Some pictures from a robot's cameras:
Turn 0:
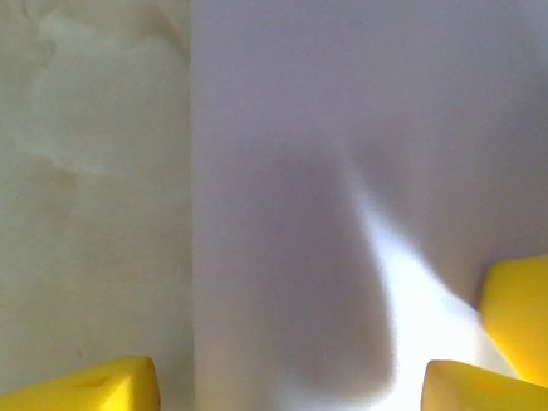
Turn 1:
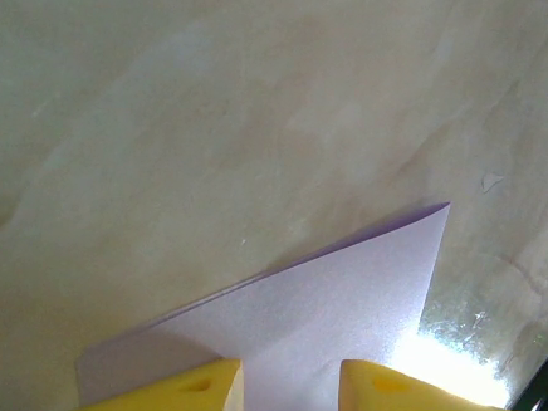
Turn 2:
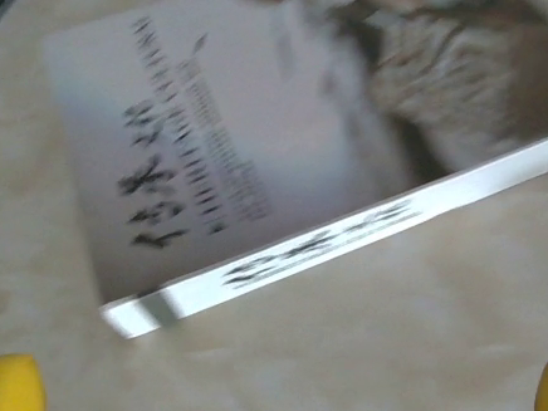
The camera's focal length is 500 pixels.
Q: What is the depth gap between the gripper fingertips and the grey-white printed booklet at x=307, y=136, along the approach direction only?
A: around 15.7 cm
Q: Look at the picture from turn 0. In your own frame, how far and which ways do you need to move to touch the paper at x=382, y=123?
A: 2.0 cm right, 4.0 cm up and 3.6 cm forward
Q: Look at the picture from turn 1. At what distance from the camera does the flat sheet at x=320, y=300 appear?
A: around 10.6 cm
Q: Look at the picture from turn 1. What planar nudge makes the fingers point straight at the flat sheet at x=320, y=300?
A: 0.6 cm right and 0.7 cm up
